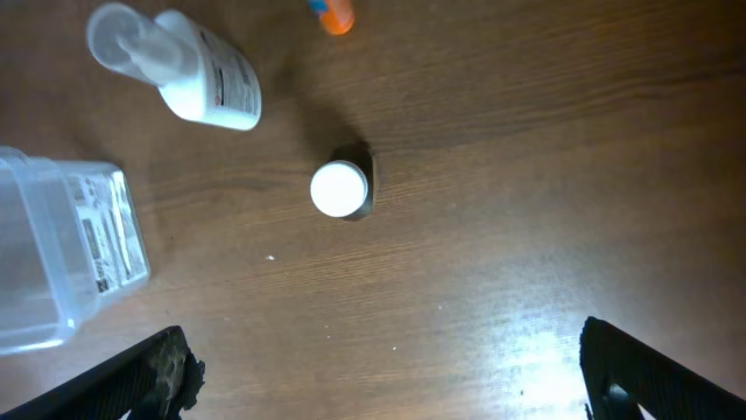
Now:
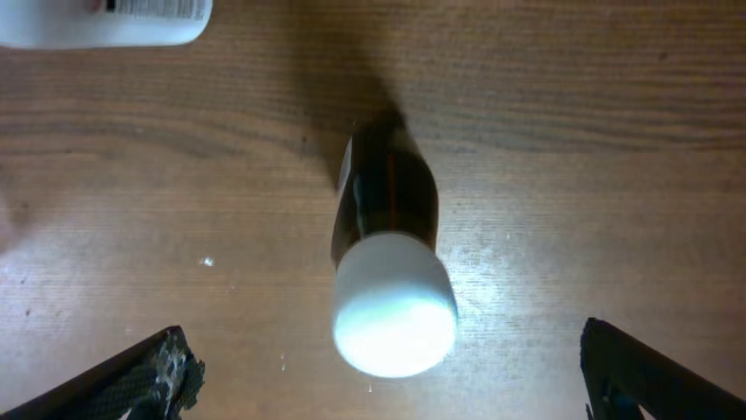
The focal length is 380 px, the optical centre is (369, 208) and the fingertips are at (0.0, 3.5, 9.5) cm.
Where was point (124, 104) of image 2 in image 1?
[222, 169]
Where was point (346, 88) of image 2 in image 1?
[333, 135]
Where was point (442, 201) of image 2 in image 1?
[402, 188]
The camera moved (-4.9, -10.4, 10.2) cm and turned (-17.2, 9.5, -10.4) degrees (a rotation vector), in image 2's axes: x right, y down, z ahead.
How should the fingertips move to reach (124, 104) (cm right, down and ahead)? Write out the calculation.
Same point in image 1: (222, 169)
Lens distortion: small
With the camera's turn undone = (222, 169) rotated by (17.2, -9.5, 10.4) degrees = (148, -1)
Parallax in y = -1 - 104 = -105 px
Pixels from centre = -1 - 208 = -209 px
Depth = (focal length × move down - pixels from centre × move ahead) / parallax = (380 × (-10.4) - (-209) × 10.2) / (-105) = (-3952 - (-2131.8)) / (-105) = -1820.2 / (-105) = 17.3 cm
Right of the camera ≈ -11.3 cm
Down from the camera ≈ -4.8 cm
From the fingertips = (right, down, depth) - fingertips = (-11.3, -4.8, 17.3) - (0.0, 3.5, 9.5) = (-11.3, -8.3, 7.8) cm
Is that point where the fingertips would close? no
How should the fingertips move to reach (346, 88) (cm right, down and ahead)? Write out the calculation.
Same point in image 1: (333, 135)
Lens distortion: small
With the camera's turn undone = (333, 135) rotated by (17.2, -9.5, 10.4) degrees = (287, -11)
Parallax in y = -11 - 88 = -99 px
Pixels from centre = -11 - 208 = -219 px
Depth = (focal length × move down - pixels from centre × move ahead) / parallax = (380 × (-10.4) - (-219) × 10.2) / (-99) = (-3952 - (-2233.8)) / (-99) = -1718.2 / (-99) = 17.4 cm
Right of the camera = (x - centre x) × depth / focal length = (346 - 369) × 17.4 / 380 = -1.1 cm
Down from the camera = (y - centre y) × depth / focal length = (88 - 208) × 17.4 / 380 = -5.5 cm
From the fingertips = (right, down, depth) - fingertips = (-1.1, -5.5, 17.4) - (0.0, 3.5, 9.5) = (-1.1, -9.0, 7.9) cm
Is that point where the fingertips would close? no
